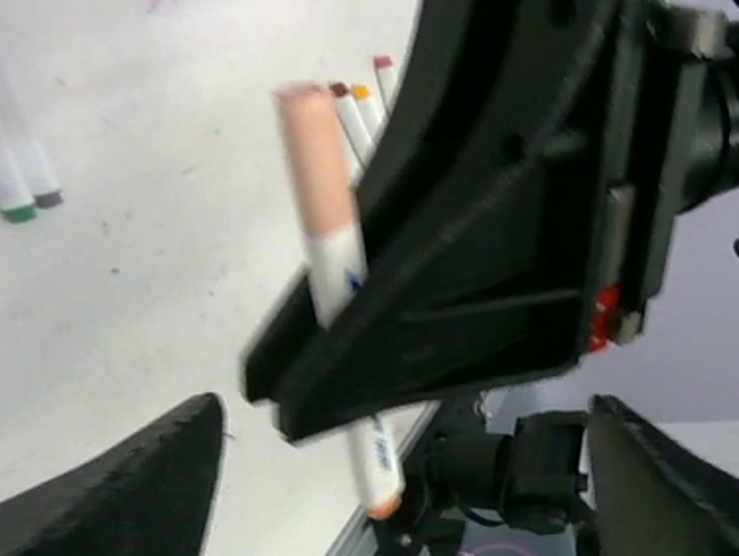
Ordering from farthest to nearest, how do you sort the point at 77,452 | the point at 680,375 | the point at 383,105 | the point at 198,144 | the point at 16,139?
the point at 680,375 > the point at 383,105 > the point at 198,144 > the point at 77,452 > the point at 16,139

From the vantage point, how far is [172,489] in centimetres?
12.3

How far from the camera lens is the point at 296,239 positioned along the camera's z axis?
495mm

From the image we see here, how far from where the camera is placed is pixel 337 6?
0.536m

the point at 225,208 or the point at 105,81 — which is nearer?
the point at 105,81

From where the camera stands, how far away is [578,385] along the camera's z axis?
89.9 cm

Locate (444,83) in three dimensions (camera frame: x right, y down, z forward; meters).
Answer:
(0.019, -0.049, 0.192)

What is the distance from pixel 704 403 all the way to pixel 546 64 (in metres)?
0.772

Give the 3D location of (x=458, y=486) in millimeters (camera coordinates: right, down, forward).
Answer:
(71, 165, 608)

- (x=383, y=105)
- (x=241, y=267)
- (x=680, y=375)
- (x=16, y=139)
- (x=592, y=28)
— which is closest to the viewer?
(x=592, y=28)

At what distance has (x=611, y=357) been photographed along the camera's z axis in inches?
33.90

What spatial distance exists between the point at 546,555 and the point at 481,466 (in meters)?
0.396

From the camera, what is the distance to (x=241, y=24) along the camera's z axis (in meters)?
0.449

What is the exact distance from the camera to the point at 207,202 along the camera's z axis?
0.426m

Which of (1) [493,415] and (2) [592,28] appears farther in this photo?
(1) [493,415]

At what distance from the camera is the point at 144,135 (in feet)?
1.270

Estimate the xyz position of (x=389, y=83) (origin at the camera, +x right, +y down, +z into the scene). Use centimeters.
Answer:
(1.6, -14.8, 58.7)

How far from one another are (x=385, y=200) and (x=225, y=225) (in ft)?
0.845

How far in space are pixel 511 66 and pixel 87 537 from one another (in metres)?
0.127

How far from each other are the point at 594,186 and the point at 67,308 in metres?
0.256

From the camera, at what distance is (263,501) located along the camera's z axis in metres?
0.465

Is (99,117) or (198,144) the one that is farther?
(198,144)

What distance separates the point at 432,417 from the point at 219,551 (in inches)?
10.35
